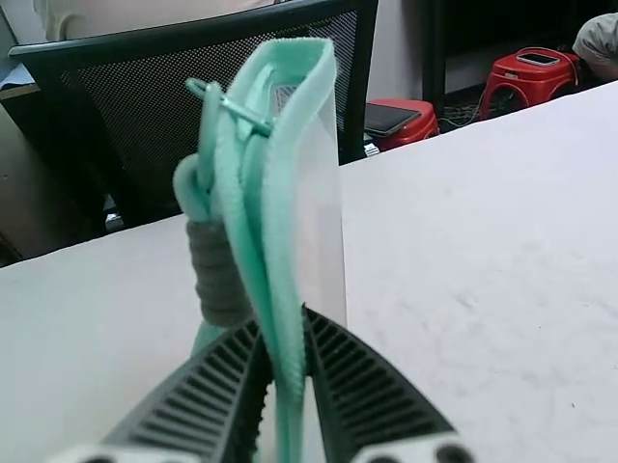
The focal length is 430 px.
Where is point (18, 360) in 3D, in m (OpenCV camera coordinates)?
(-0.244, 0.105, 0.366)

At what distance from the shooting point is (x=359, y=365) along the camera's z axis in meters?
0.10

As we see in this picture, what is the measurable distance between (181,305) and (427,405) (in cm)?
31.3

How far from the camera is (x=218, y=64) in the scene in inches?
24.20

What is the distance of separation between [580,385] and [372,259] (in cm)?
16.5

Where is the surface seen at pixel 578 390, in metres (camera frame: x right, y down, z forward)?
(0.148, 0.086, 0.241)

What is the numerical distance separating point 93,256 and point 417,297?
341 mm

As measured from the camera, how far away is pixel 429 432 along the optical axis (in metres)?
0.08

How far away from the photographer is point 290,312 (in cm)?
11.4

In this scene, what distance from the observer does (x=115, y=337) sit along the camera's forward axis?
36.0cm

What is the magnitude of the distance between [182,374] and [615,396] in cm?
24.2

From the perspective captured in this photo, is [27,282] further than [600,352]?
Yes

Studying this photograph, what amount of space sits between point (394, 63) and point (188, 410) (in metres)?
2.40

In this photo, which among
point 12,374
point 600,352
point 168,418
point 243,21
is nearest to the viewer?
point 168,418

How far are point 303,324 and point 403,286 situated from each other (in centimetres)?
21.9

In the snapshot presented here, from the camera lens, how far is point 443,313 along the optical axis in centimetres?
30.5

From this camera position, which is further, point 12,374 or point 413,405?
point 12,374

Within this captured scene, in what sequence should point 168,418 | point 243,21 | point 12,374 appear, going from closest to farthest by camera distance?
point 168,418
point 12,374
point 243,21

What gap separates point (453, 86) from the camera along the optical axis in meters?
2.30

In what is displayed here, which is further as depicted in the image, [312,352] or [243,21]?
[243,21]

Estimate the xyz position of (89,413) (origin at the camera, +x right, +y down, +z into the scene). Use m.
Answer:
(-0.154, 0.125, 0.306)

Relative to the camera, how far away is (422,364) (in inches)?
10.87

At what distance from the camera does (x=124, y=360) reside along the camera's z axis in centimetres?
33.7
